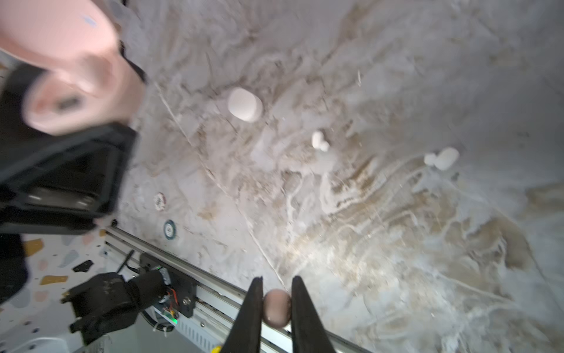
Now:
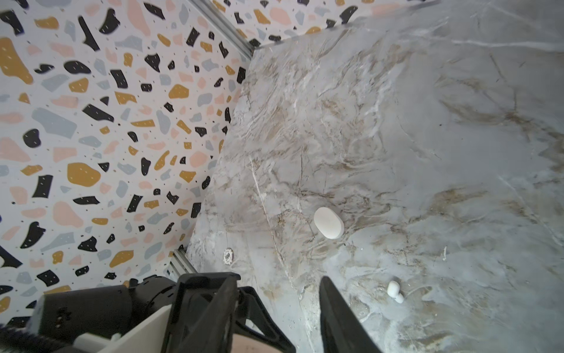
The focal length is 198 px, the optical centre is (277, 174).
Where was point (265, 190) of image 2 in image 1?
[179, 111]
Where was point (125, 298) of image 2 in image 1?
moved
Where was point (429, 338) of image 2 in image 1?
[358, 170]
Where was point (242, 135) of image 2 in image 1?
[141, 62]
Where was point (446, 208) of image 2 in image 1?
[353, 29]
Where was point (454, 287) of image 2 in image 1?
[372, 108]
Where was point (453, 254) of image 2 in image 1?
[367, 74]
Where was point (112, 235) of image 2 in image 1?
out of view
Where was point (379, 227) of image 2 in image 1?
[295, 86]
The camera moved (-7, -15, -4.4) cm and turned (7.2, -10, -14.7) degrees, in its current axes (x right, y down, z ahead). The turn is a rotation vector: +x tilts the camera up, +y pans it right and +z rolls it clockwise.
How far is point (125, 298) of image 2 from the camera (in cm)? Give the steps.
Match in image 1: it moved, so can't triangulate
Estimated depth: about 19.6 cm
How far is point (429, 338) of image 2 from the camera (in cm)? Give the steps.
Match in image 1: (358, 170)
Lens distortion: small, but non-square pixels can throw off triangulation
Estimated depth: about 26.4 cm
